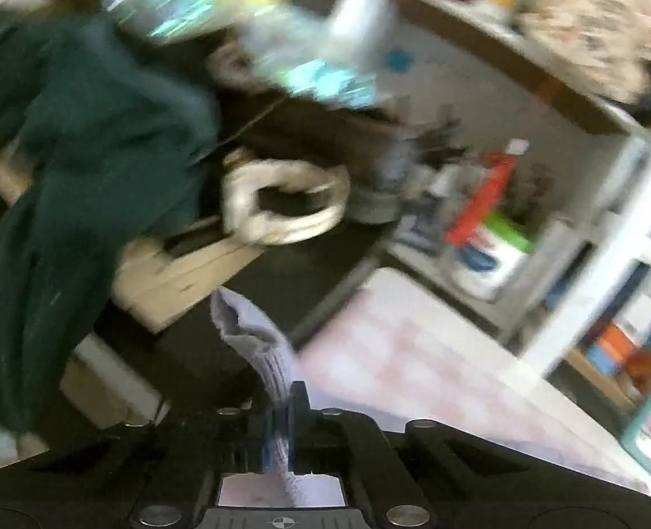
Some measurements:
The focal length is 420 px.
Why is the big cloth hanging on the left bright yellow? The big cloth on the left is actually dark green, not yellow.
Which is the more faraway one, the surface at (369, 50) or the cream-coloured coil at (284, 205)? The surface at (369, 50)
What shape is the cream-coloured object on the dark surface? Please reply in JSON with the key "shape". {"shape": "ring"}
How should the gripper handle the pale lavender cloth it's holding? Keep a firm pinch on the bunched fabric and lift it slowly so it doesn't slip or snag on things nearby.
